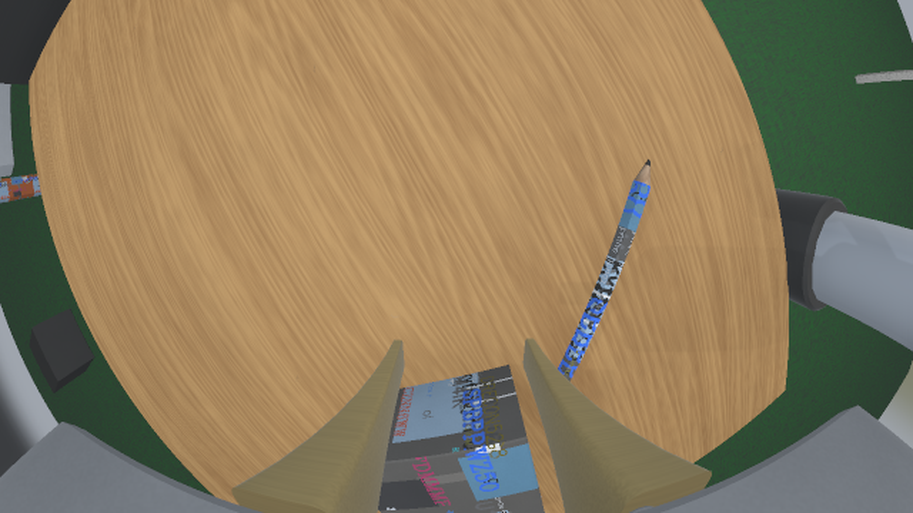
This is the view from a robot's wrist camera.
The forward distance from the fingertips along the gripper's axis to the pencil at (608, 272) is 0.056 metres.
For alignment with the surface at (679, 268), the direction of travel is right.
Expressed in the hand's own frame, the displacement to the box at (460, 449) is 0.001 metres to the left, 0.053 metres down and 0.009 metres forward.
